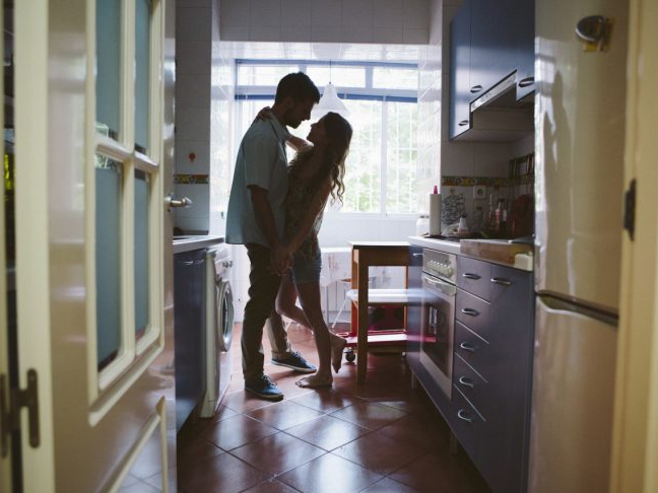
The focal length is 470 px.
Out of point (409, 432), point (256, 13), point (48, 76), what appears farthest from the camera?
point (256, 13)

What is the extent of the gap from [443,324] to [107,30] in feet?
5.66

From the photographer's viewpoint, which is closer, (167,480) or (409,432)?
(167,480)

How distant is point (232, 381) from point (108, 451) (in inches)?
86.8

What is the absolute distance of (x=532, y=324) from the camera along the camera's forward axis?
1.19 metres

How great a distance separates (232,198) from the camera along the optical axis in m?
2.43

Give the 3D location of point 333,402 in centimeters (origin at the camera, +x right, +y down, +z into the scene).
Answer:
(2, 83, 250)

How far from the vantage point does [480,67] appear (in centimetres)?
240

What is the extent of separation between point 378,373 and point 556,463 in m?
2.04

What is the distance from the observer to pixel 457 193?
119 inches

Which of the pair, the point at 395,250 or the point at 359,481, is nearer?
the point at 359,481

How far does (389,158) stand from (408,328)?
2723mm

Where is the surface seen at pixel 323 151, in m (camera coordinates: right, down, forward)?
(-0.03, -0.53, 2.62)

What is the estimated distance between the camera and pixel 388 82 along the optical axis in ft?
16.4

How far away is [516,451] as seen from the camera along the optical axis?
1260 mm

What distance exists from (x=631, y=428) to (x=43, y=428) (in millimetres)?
753

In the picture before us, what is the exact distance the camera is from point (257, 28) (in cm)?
333

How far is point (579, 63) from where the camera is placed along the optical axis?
956 millimetres

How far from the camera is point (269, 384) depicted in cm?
257

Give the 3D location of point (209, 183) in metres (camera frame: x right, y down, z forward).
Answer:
(-0.76, -0.41, 3.01)

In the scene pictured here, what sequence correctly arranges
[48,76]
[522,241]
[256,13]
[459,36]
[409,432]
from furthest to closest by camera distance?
[256,13] > [459,36] > [409,432] > [522,241] > [48,76]

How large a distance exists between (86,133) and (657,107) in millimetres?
728

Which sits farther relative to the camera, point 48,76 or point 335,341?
point 335,341
